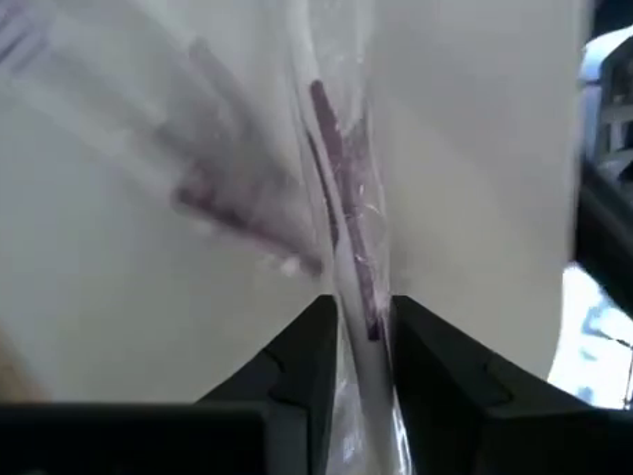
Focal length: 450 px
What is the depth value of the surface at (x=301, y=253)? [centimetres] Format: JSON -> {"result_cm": 14.9}
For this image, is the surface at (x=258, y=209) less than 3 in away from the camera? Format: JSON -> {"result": false}
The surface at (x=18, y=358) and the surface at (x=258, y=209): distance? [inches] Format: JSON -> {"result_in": 3.2}
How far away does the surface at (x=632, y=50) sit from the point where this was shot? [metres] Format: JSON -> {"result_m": 1.459}
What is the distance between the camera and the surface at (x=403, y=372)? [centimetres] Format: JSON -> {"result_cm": 9.1}
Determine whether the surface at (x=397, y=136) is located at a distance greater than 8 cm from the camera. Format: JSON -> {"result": true}
